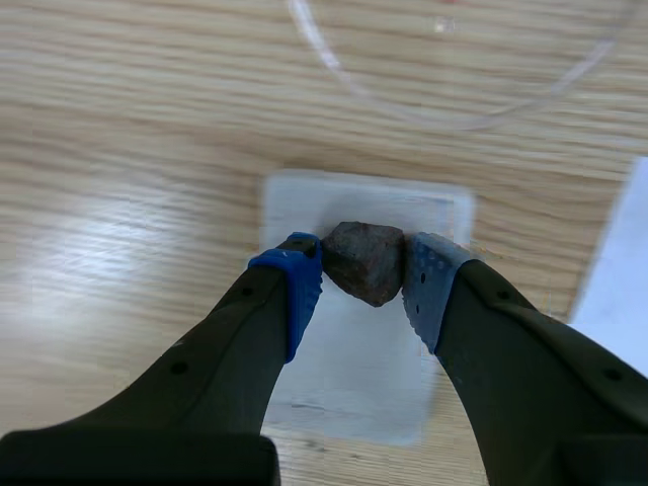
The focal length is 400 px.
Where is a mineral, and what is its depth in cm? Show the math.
Pixel: (367, 260)
Opposite edges: (322, 260), (403, 268)
Apparent span = √((403 − 322)² + (268 − 260)²) = 81 px
Physical span ≈ 2.8 cm
Distance from the camera = focal length × physical span / apparent span = 400 × 2.8 / 81 = 13.8 cm
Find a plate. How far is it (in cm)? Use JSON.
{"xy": [355, 390], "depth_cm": 14.6}
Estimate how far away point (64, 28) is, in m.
0.119
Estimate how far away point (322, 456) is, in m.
0.182
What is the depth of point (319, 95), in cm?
11.8
